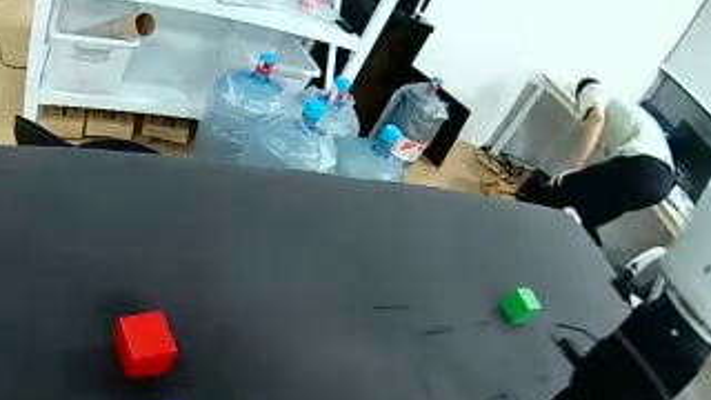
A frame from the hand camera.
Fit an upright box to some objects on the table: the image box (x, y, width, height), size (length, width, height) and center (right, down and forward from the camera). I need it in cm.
1. red cube: [116, 311, 62, 69], [3.3, 3.2, 2.9], [-13.1, 9.2, 25.8] cm

